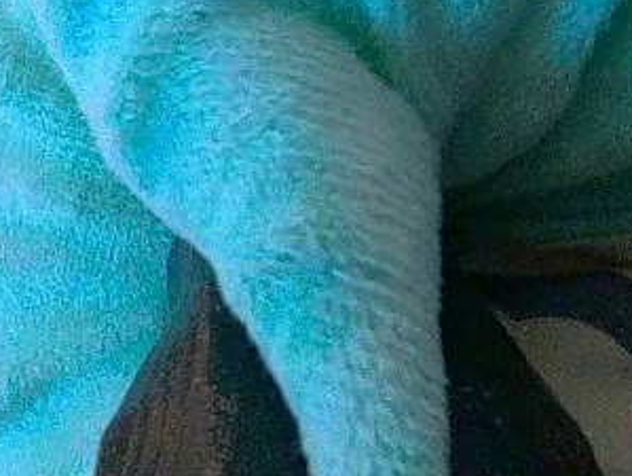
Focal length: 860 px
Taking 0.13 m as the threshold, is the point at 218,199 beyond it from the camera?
no
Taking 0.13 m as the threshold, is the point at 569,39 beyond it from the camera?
no
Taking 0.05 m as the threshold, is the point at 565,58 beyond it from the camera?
yes
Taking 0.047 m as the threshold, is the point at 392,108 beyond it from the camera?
yes
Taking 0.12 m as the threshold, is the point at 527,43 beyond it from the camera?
no
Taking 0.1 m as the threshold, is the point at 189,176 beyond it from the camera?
no
